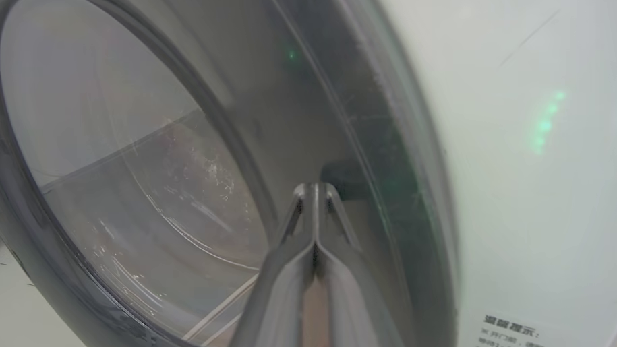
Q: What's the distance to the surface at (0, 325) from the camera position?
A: 68 cm
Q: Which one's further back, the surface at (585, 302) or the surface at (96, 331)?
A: The surface at (96, 331)
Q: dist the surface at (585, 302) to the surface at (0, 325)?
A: 101 cm
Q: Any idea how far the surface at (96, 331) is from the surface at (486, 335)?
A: 34 cm
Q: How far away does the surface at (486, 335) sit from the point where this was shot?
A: 14 cm
